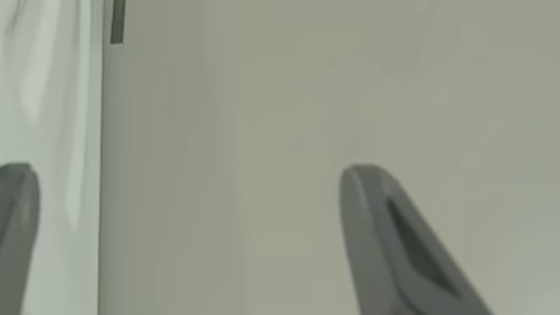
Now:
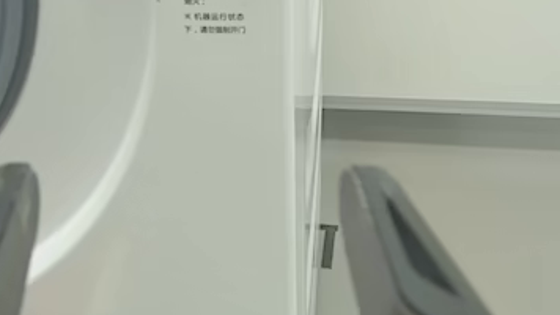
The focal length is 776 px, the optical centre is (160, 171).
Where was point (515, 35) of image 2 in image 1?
out of view
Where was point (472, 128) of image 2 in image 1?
out of view
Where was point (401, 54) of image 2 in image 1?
out of view
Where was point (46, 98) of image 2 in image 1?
out of view
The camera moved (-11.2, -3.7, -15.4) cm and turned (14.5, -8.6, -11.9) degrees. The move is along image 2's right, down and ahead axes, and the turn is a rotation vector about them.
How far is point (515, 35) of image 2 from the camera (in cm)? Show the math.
Match in image 1: out of view, so can't triangulate
Estimated depth ≈ 89.9 cm
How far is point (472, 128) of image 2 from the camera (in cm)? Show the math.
Match in image 1: out of view, so can't triangulate
Estimated depth ≈ 107.2 cm
